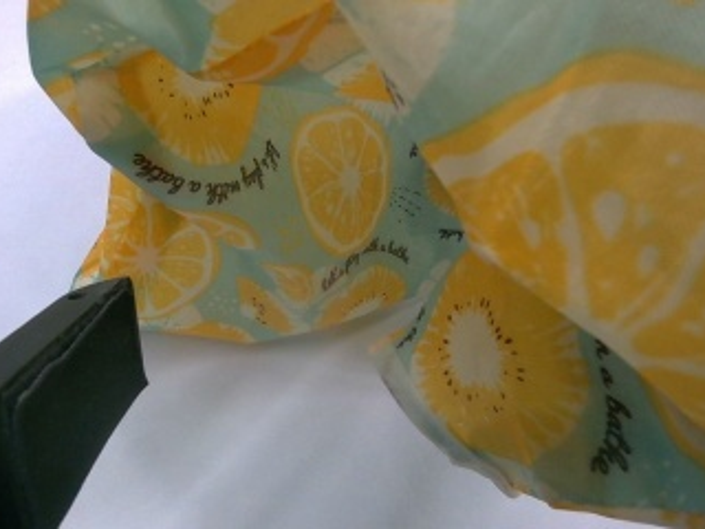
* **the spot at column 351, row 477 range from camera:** 0.20 metres
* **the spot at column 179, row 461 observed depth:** 0.19 metres
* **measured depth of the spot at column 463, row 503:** 0.20 metres
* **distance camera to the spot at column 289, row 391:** 0.21 metres
